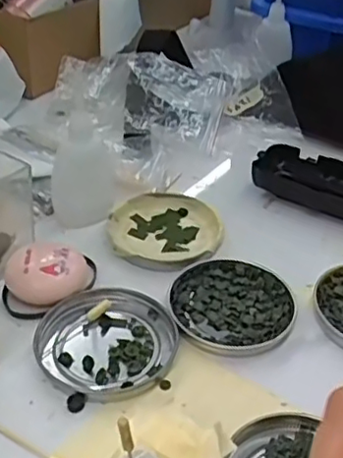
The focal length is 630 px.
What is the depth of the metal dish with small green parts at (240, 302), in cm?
39.7
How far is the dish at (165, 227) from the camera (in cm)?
45.2
